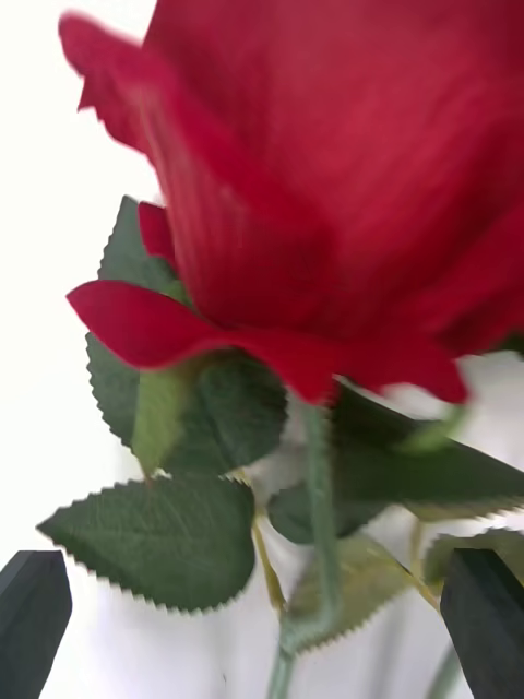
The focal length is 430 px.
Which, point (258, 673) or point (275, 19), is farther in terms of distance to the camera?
point (258, 673)

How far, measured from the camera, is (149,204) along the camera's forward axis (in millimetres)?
104

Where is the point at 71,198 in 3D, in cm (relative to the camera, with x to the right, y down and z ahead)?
(-4.7, -3.8, 10.6)

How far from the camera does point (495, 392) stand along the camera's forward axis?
4.94 inches

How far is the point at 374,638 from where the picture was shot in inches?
5.67

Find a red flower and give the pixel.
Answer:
[349, 165]

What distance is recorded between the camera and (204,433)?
105mm

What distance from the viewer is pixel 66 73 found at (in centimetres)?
9.9

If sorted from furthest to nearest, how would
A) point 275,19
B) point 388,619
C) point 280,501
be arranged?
point 388,619 > point 280,501 > point 275,19

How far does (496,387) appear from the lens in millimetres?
125

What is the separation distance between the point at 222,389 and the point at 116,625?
9.3cm

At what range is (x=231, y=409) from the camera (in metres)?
0.10

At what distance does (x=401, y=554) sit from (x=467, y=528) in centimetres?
2.2

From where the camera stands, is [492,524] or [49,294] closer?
[49,294]

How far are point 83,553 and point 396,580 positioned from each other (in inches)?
3.83

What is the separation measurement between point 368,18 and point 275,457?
0.11 m

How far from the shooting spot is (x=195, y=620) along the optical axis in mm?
138

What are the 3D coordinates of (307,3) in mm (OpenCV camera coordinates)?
(11, -76, 93)
